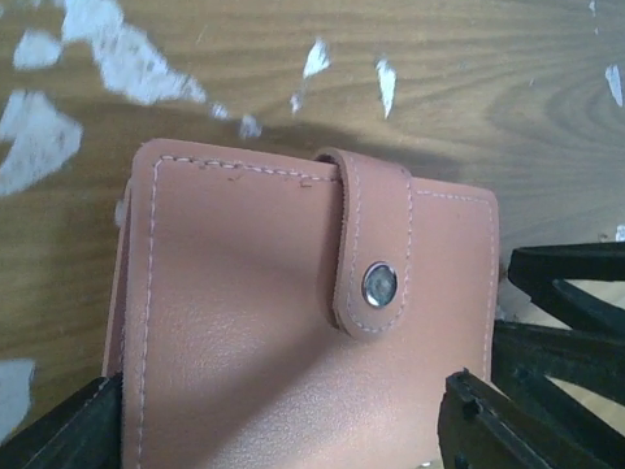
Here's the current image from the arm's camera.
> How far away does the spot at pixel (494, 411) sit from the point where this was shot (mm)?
78 mm
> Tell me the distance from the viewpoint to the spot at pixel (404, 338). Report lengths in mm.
124 mm
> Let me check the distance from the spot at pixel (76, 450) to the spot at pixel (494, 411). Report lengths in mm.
63 mm
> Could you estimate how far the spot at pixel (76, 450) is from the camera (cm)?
7.4 cm
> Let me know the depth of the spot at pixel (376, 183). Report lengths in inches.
4.4 in
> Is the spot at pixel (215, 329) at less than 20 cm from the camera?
yep
